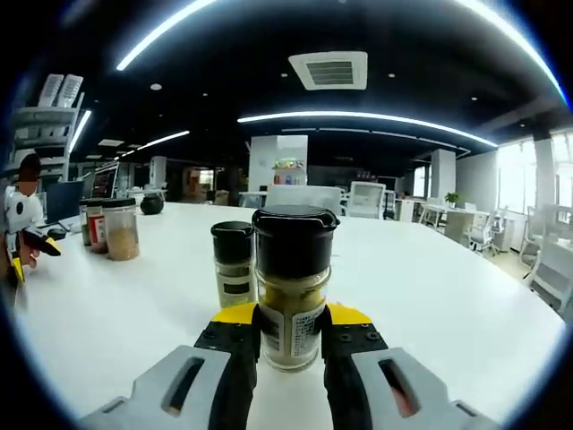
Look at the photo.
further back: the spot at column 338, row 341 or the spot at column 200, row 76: The spot at column 200, row 76
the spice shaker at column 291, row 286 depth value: 8.3cm
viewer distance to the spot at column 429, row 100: 205.6cm
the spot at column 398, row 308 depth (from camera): 20.0cm
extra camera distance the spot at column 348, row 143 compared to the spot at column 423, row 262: 474.5cm
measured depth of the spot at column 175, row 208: 100.5cm
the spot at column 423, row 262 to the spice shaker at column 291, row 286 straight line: 40.7cm
